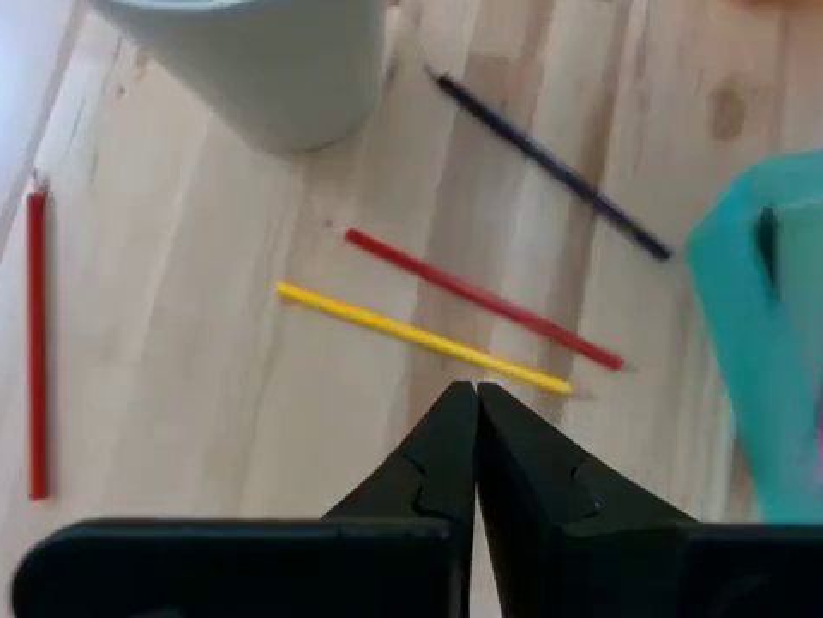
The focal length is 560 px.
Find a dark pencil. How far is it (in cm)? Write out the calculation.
Position in the image: (499, 126)
Endpoints: (426, 67), (670, 257)
Size in the image = √((670 − 426)² + (257 − 67)²) = 309 px
Real size ≈ 17.3 cm
Distance = focal length × real size ÷ size in the image = 560 × 17.3 ÷ 309 = 31.4 cm
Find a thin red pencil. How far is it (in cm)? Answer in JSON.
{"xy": [372, 246], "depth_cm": 30.0}
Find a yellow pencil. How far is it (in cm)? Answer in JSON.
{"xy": [312, 299], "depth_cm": 29.4}
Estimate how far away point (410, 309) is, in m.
0.30
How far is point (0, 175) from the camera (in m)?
0.30
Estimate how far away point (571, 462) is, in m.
0.07
